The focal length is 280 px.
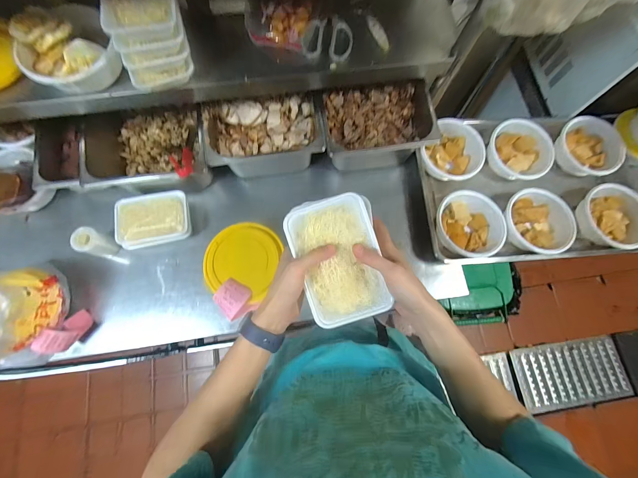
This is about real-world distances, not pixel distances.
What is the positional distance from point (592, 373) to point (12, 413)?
115.68 inches

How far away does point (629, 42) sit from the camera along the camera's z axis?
0.666 meters

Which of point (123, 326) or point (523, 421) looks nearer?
point (523, 421)

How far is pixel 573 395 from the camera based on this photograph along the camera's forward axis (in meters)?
1.401

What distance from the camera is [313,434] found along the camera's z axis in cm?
27.1

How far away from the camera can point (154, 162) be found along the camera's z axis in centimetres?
73.8

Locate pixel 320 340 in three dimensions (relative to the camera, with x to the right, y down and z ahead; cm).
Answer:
(0.3, 19.3, 53.1)

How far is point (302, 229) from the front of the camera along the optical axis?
385 millimetres

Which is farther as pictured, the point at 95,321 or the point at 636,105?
the point at 636,105

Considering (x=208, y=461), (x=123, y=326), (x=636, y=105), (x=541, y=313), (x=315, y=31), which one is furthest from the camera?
(x=541, y=313)

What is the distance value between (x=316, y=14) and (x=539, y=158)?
707 millimetres

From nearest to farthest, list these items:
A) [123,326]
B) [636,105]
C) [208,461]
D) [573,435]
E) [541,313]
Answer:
[208,461] → [123,326] → [636,105] → [573,435] → [541,313]

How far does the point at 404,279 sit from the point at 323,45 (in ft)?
1.672

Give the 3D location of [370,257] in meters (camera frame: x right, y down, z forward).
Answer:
(0.066, 0.023, 0.359)

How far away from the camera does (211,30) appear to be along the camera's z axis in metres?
0.598

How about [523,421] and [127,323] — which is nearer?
[523,421]

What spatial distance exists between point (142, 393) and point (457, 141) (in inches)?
68.70

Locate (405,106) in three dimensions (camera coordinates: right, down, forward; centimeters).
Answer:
(21.5, -32.9, 69.7)

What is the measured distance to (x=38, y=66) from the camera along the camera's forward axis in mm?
499

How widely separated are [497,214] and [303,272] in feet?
1.929

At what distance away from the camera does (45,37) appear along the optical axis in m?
0.479

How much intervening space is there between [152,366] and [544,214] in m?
1.727

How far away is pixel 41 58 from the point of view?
19.53 inches
